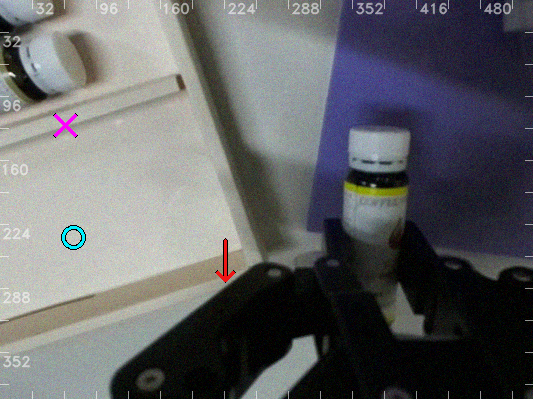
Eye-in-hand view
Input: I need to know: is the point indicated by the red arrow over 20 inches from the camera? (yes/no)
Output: No.
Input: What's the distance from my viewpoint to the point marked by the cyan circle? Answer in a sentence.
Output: The point marked by the cyan circle sits about 7.9 inches away.
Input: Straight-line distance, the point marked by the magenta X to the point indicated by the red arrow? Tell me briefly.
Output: Roughly 4.0 inches.
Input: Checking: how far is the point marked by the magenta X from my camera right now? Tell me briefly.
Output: 7.2 inches or so.
